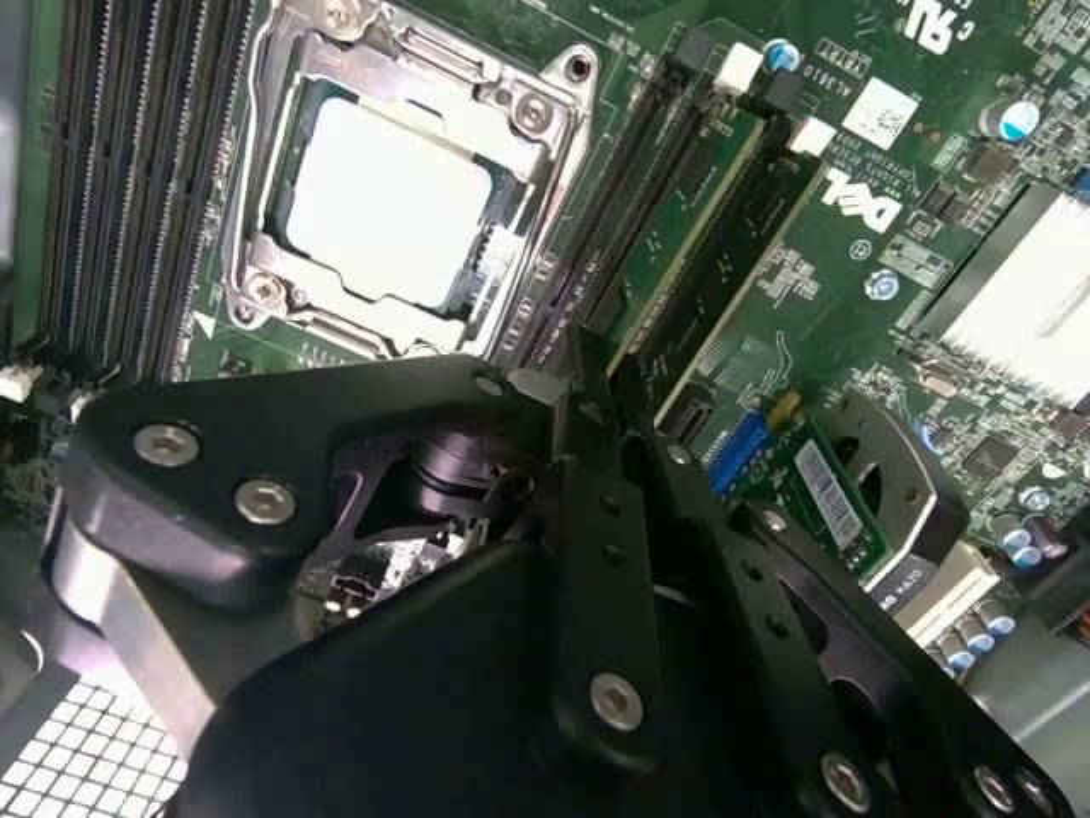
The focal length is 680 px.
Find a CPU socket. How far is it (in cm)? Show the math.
Location: (414, 161)
Opposite edges: (245, 154), (555, 218)
Span in the image = √((555 - 245)² + (218 - 154)²) = 317 px
Physical span ≈ 7.7 cm
Distance = focal length × physical span / span in the image = 680 × 7.7 / 317 = 16.5 cm
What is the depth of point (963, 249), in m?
0.167
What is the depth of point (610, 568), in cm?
8.1
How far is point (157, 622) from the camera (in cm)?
6.4
